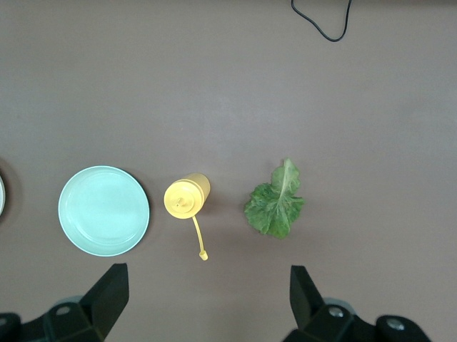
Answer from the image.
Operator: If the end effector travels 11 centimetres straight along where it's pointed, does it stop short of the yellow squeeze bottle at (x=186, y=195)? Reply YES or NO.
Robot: YES
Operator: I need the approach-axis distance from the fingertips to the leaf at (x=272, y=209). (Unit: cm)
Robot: 41.9 centimetres
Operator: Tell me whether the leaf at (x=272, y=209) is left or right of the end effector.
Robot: right
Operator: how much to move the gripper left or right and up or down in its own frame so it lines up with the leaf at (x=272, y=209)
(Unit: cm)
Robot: 10.5 centimetres to the right, then 7.0 centimetres down
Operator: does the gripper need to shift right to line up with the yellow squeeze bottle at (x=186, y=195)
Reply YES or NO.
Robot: NO
